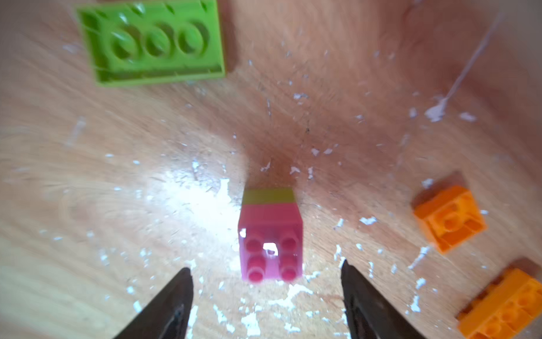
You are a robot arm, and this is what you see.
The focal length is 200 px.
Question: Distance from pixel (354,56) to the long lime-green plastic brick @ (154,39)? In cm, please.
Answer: 10.7 centimetres.

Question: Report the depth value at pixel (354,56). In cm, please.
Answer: 11.0 centimetres.

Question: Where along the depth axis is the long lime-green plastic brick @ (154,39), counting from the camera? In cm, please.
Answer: 9.7 centimetres.

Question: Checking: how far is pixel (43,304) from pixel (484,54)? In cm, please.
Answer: 34.0 centimetres.

